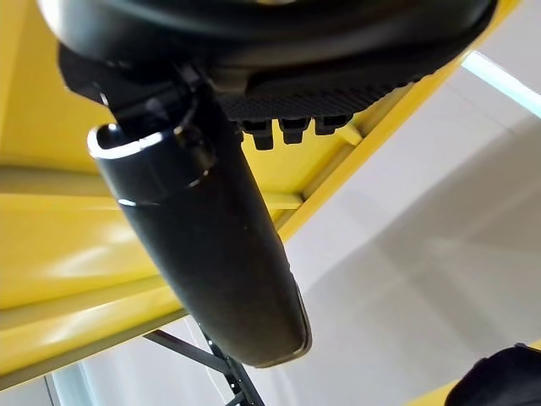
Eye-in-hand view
[request] which is deeper the surface at (264, 321) or the surface at (22, 64)
Tell me briefly.
[reply] It's the surface at (22, 64).
[request] what depth is the surface at (265, 111) at
Use inches. Tell me briefly.
[reply] 2.7 inches, roughly.
[request] What's the length of the vector from the surface at (22, 64) to the surface at (43, 74)? Use inches. Tell me briefly.
[reply] 0.4 inches or so.
